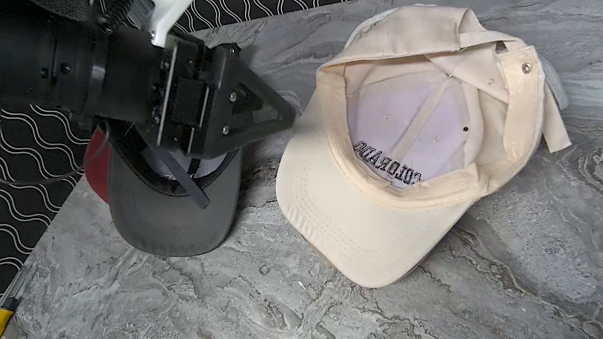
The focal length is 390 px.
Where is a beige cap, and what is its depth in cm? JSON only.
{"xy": [425, 121], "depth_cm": 37.5}
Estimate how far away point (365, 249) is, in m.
0.35
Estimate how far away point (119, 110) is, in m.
0.27
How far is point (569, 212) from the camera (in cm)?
34.7
